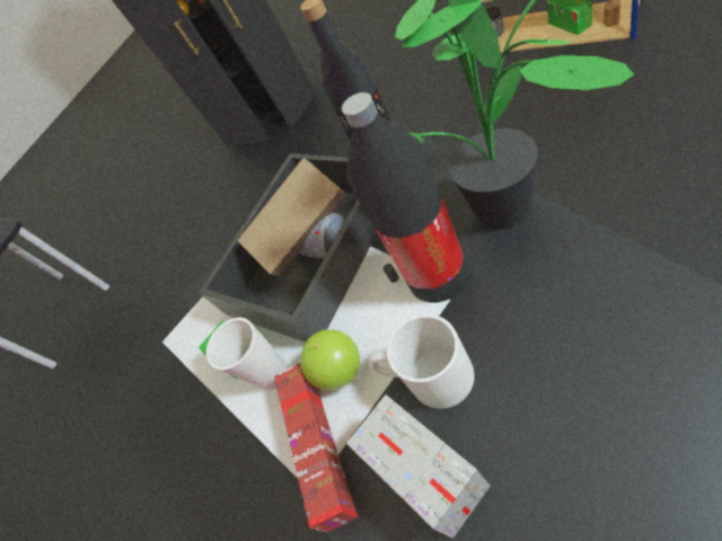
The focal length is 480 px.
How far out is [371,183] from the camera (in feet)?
1.595

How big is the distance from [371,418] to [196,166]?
2186 millimetres

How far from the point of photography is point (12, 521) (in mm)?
1606

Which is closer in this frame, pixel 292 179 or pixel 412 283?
pixel 412 283

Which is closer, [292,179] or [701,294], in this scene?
[701,294]

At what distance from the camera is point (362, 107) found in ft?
1.460

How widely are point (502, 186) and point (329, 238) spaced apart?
26.9cm

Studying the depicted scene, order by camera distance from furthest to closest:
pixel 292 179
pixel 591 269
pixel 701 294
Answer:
1. pixel 292 179
2. pixel 591 269
3. pixel 701 294

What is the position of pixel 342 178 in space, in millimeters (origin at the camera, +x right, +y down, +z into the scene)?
(-33, -161, 838)

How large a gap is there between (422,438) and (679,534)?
9.60 inches

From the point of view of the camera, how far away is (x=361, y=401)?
626 millimetres

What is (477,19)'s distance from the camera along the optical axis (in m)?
0.448

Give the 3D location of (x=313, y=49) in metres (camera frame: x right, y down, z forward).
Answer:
(-0.265, -1.222, 2.632)

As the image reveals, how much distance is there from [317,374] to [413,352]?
12.5cm

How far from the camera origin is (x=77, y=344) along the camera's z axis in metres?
1.994

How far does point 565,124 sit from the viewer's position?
164.9cm

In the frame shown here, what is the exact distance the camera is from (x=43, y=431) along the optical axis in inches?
70.38
